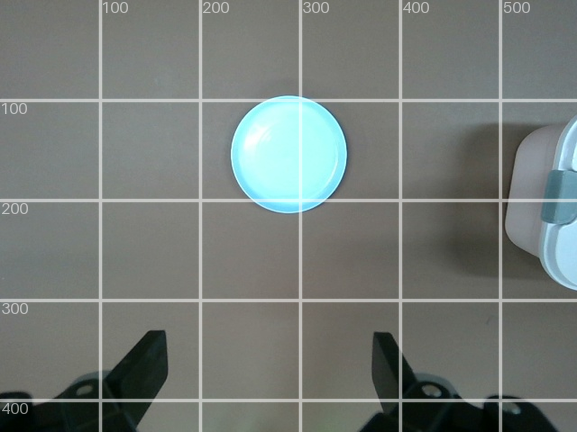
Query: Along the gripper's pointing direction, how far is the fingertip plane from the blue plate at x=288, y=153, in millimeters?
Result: Around 416 mm.
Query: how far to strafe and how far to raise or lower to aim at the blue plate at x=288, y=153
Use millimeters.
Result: Right by 6 mm, up by 134 mm.
